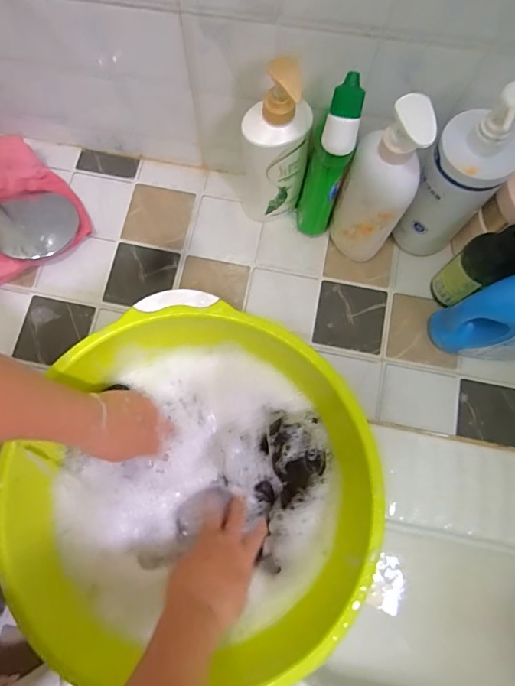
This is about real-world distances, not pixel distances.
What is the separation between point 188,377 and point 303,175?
30.0cm

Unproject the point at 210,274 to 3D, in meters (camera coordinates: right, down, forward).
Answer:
(-0.069, -0.101, 0.639)

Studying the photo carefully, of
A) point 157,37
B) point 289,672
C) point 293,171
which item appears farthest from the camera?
point 293,171

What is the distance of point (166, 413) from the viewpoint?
1.726 feet

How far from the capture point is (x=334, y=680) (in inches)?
23.20

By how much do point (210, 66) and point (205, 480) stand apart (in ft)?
1.551

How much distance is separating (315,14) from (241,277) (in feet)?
1.054

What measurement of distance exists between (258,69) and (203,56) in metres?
0.062

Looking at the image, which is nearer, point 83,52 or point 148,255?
point 83,52

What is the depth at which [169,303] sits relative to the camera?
46.7 cm

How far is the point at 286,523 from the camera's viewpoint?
0.492 meters

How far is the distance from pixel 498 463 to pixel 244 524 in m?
0.336

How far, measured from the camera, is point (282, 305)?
630mm

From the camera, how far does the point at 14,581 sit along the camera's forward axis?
16.08 inches

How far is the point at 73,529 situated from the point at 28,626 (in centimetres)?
9.6

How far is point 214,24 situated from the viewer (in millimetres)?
437

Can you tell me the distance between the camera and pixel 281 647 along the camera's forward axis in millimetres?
416

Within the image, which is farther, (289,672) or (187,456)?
(187,456)

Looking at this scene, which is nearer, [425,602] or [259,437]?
[259,437]

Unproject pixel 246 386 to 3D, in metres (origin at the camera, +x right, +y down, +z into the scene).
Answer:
(-0.015, 0.051, 0.532)

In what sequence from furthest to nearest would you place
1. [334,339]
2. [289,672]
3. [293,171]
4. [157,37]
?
[334,339]
[293,171]
[157,37]
[289,672]

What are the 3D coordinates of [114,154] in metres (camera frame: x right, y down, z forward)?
(-0.224, -0.295, 0.674)

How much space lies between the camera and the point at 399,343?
0.622 m
